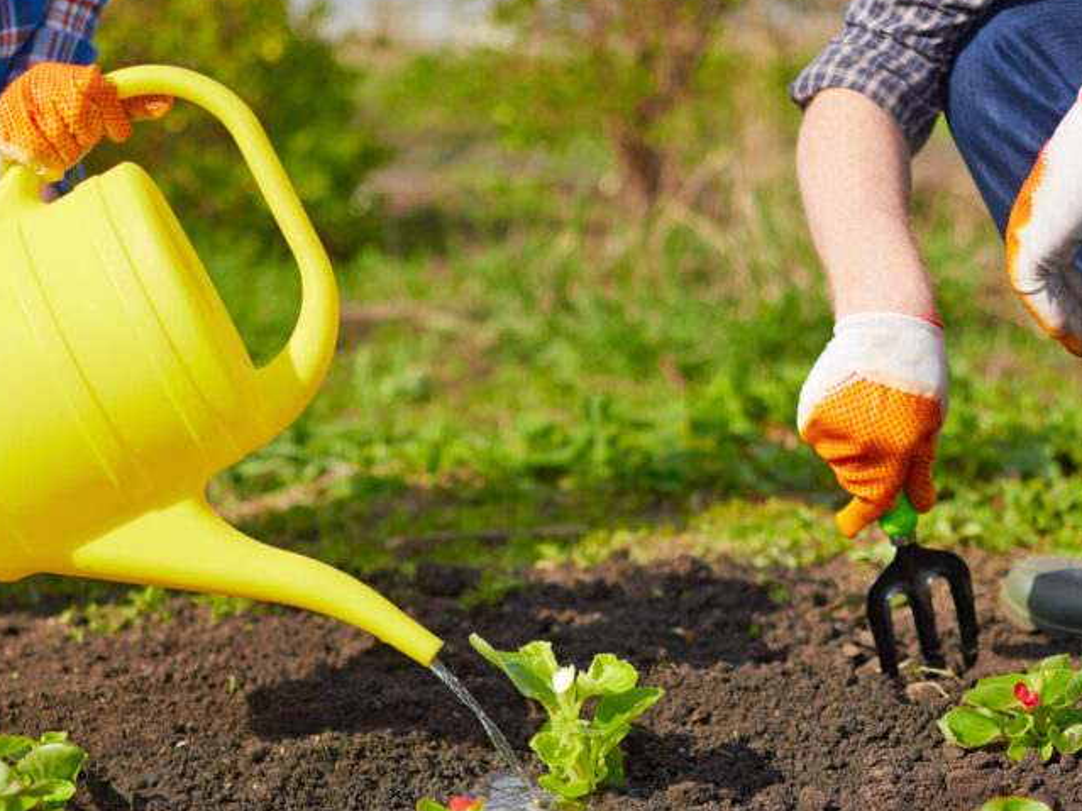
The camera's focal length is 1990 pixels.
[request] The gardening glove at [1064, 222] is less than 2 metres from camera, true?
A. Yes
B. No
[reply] A. Yes
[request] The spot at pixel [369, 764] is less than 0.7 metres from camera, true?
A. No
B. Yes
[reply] A. No
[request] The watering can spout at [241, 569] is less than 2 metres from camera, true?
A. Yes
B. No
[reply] A. Yes
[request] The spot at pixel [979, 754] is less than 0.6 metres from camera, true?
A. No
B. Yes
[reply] A. No
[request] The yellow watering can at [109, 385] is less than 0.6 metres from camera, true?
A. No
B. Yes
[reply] A. No
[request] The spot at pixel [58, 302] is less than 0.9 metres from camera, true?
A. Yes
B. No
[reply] B. No
